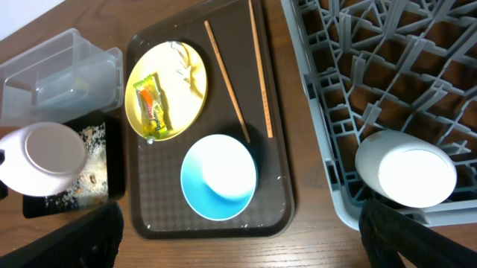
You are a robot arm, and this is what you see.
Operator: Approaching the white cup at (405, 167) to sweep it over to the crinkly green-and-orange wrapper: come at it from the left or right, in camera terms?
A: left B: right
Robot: B
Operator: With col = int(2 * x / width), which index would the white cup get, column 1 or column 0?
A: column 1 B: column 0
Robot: A
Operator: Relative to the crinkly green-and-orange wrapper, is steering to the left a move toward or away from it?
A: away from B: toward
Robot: B
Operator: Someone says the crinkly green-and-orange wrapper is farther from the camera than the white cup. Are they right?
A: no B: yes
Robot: B
